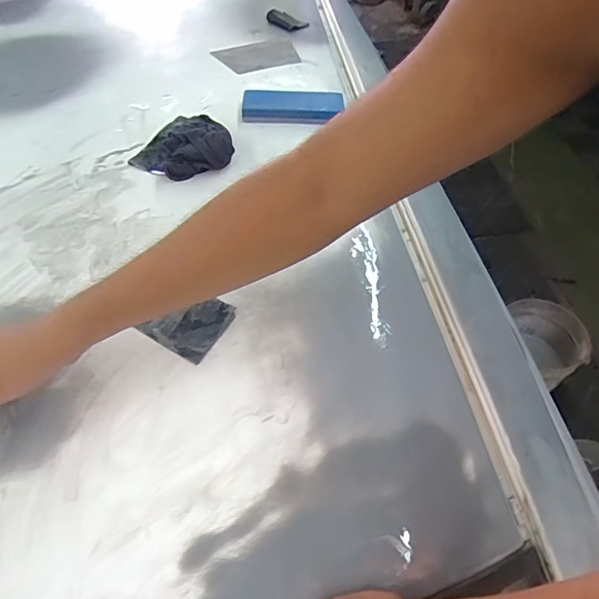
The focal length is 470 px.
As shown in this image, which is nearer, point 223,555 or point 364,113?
point 364,113

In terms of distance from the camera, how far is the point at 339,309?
47.8 cm

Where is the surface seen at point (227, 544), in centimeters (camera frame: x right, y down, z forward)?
(-5.9, 20.0, 39.0)

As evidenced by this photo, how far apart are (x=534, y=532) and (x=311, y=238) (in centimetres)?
32.9

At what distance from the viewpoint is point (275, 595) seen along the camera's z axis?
379 mm

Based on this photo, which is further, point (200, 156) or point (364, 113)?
point (200, 156)

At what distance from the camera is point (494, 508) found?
41.8 centimetres

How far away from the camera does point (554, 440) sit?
0.46 meters

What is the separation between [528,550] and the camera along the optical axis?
41.6 cm

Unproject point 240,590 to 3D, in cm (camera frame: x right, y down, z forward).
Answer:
(-4.7, 23.1, 37.9)

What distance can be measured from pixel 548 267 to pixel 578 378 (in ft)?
1.65

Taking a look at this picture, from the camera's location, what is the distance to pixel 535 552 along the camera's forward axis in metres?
0.41

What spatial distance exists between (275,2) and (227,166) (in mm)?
626

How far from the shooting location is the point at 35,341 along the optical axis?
36.2cm

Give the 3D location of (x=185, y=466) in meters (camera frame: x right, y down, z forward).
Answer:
(-0.099, 0.145, 0.413)

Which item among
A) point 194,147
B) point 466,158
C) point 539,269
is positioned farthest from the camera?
point 539,269

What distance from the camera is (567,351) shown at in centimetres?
177.4

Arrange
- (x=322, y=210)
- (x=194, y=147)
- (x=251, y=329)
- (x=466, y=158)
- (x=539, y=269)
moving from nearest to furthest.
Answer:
1. (x=466, y=158)
2. (x=322, y=210)
3. (x=251, y=329)
4. (x=194, y=147)
5. (x=539, y=269)

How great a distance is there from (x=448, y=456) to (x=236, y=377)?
207 millimetres

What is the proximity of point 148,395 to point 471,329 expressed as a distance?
32.8cm

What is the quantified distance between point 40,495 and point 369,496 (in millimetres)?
278

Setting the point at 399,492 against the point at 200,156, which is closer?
the point at 399,492

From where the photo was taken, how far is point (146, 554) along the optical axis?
386mm
